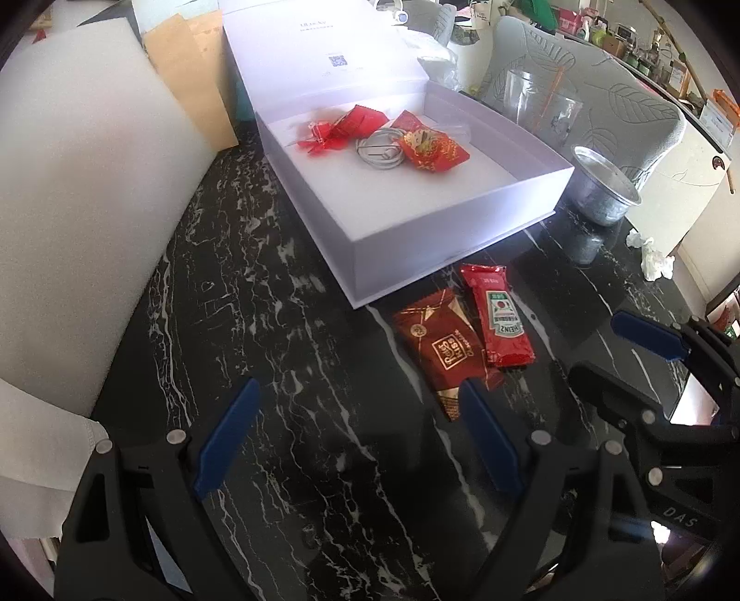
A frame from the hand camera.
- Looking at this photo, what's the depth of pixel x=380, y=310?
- Roughly 17.7 cm
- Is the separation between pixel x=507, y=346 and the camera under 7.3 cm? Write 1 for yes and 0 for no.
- 0
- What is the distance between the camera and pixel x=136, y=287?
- Roughly 18.1 cm
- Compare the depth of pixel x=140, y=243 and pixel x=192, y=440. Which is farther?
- Pixel x=140, y=243
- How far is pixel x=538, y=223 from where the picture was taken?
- Roughly 21.9 cm
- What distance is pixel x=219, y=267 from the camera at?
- Roughly 19.9 cm
